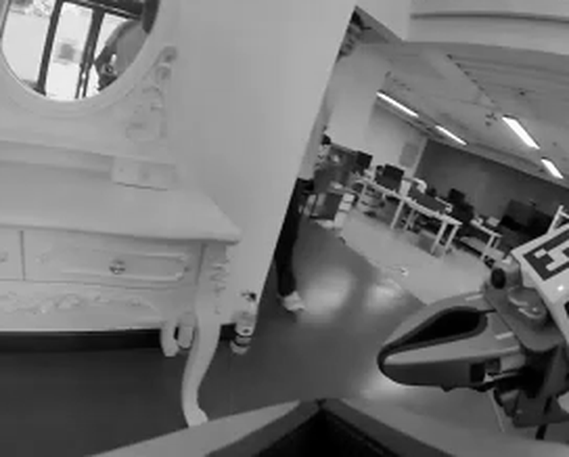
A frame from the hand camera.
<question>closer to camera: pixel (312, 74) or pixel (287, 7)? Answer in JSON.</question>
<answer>{"result": "pixel (287, 7)"}</answer>
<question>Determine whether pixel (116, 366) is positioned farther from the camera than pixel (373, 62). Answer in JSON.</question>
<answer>{"result": false}</answer>
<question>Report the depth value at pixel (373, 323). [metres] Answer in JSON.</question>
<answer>{"result_m": 2.27}</answer>
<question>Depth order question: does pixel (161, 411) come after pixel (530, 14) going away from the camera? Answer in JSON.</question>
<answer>{"result": false}</answer>
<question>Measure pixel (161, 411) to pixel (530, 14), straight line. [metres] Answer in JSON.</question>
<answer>{"result_m": 3.77}</answer>
